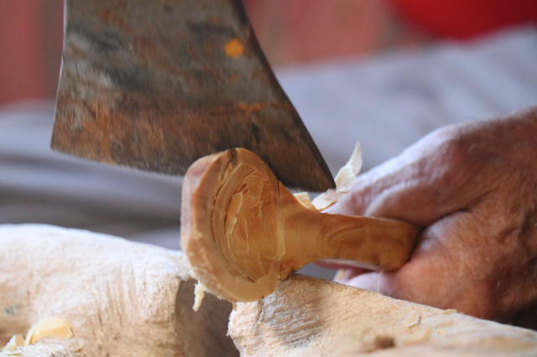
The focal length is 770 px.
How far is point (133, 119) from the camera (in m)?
0.344
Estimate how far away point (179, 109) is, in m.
0.336
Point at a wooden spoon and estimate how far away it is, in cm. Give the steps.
Pixel: (270, 229)
Opposite edges: (181, 214), (409, 252)
Span in the image = sqrt((409 - 181)**2 + (252 - 214)**2) = 231 px
Physical span ~ 10.0 cm
Distance = focal length * physical span / span in the image = 770 * 10.0 / 231 = 33.3 cm
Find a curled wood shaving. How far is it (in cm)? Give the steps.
Pixel: (341, 181)
Opposite edges: (320, 210), (361, 149)
Span in the image = sqrt((361 - 320)**2 + (210 - 149)**2) = 73 px
Physical span ~ 3.6 cm
Distance = focal length * physical span / span in the image = 770 * 3.6 / 73 = 38.0 cm
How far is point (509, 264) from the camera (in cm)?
38.5
